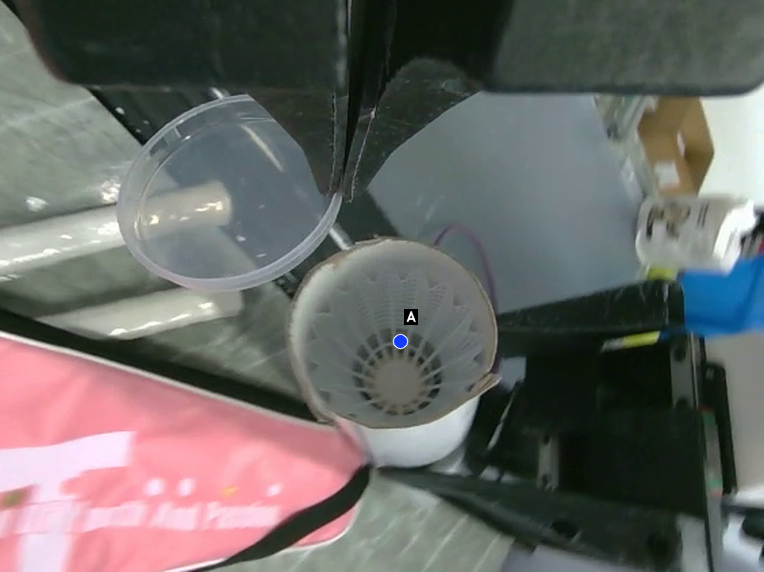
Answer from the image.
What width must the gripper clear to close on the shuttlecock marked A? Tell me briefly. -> About 6.7 cm.
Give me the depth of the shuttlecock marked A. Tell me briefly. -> 18.9 cm from the camera.
